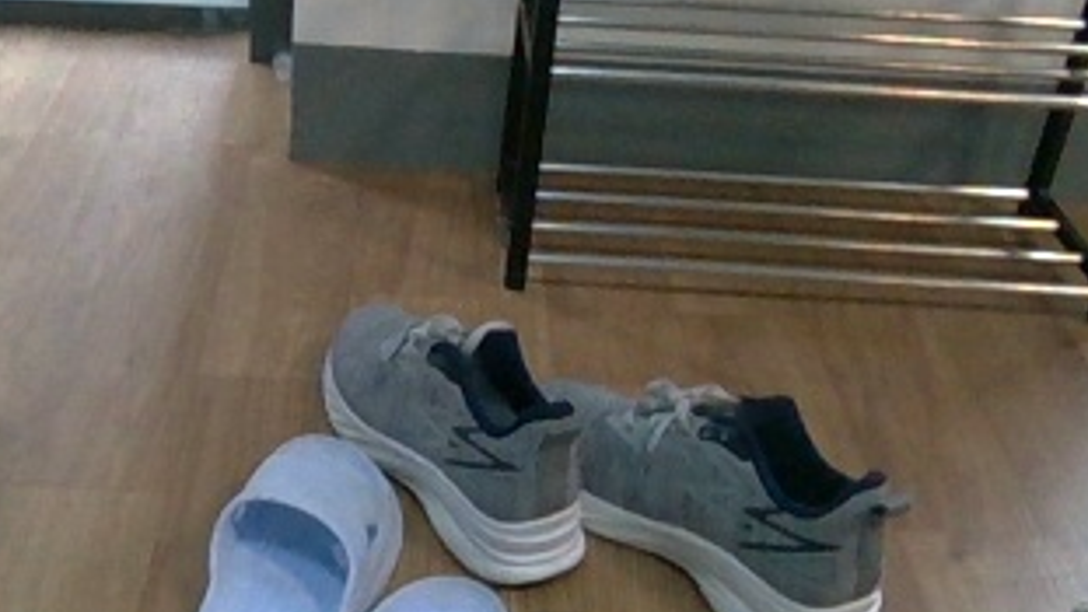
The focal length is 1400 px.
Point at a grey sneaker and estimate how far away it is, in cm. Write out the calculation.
Location: (435, 396)
Edges: (410, 488), (530, 376)
Apparent size = √((530 - 410)² + (488 - 376)²) = 164 px
Real size ≈ 10.6 cm
Distance = focal length × real size / apparent size = 1400 × 10.6 / 164 = 90.5 cm
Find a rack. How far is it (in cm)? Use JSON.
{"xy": [575, 215], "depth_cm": 129.7}
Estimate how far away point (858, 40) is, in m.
1.27
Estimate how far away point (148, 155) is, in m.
1.40
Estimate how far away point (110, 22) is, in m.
1.70
